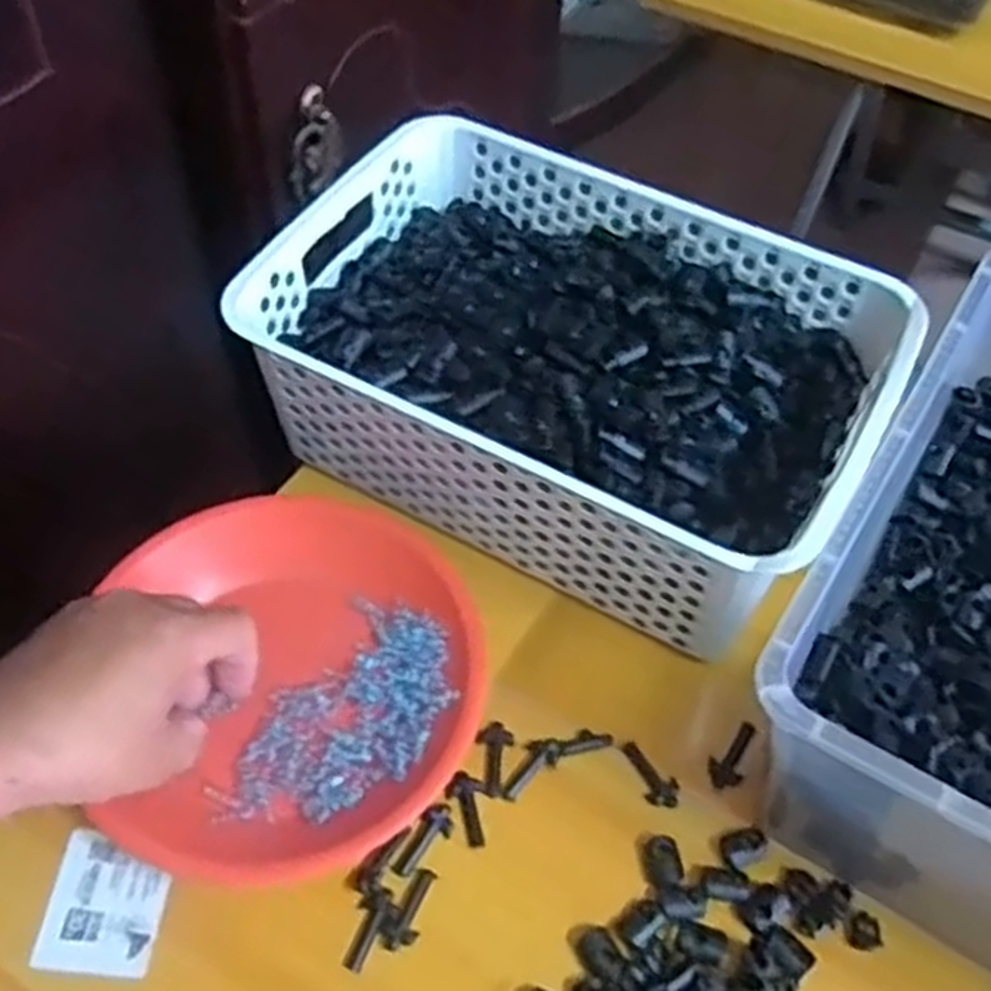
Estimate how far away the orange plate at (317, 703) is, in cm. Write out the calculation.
Endpoints: (99, 590), (465, 590)
Real size ≈ 17.6 cm
Size in the image = 465 − 99 = 366 px
Focal length ≈ 1060 px
Distance = focal length × real size / size in the image = 1060 × 17.6 / 366 = 51.0 cm
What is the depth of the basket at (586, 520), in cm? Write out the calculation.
Endpoints: (285, 224), (849, 504)
Real size ≈ 33.6 cm
Size in the image = √((849 − 285)² + (504 − 224)²) = 630 px
Distance = focal length × real size / size in the image = 1060 × 33.6 / 630 = 56.5 cm
